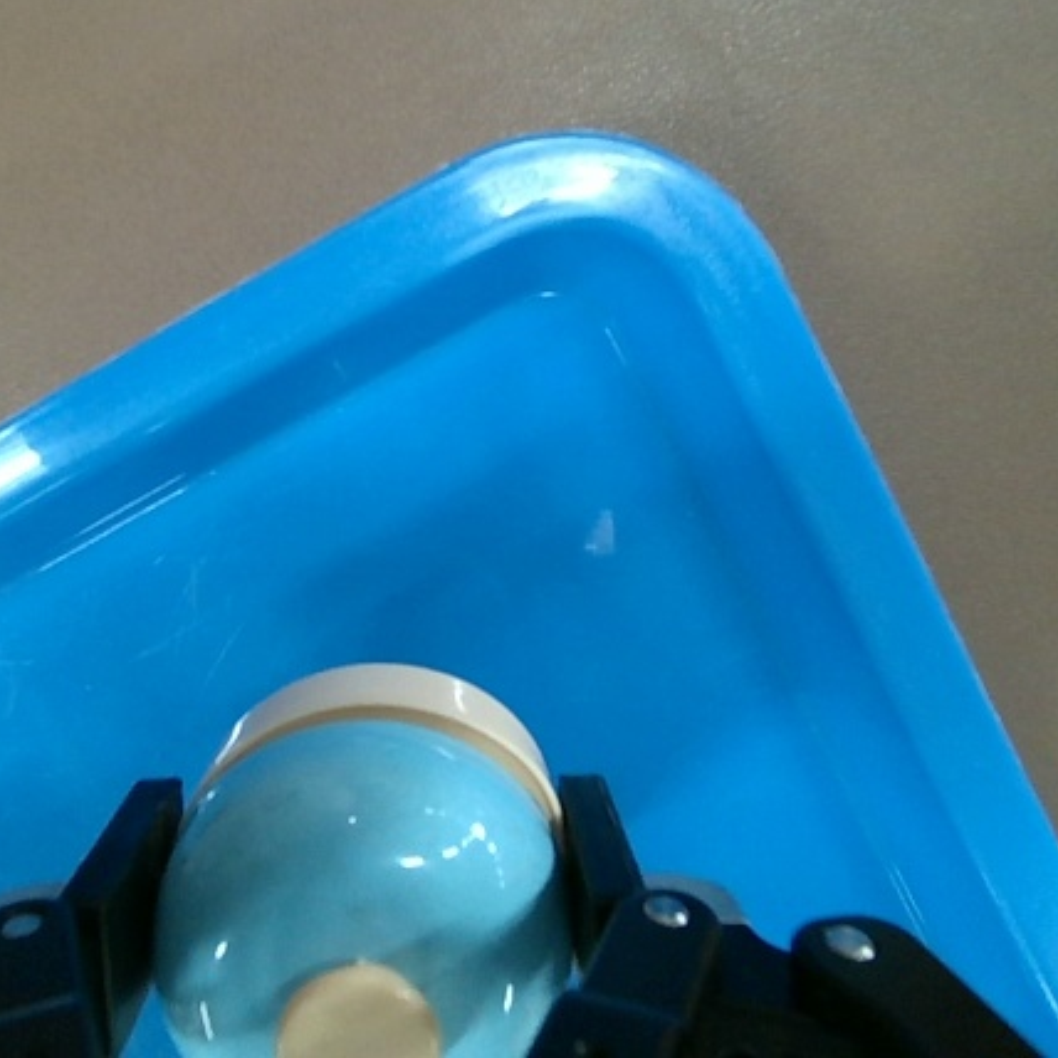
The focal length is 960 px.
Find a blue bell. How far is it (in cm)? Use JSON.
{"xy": [367, 863], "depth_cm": 12.2}
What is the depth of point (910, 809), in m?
0.176
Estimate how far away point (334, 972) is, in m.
0.117
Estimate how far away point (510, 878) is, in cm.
12.4
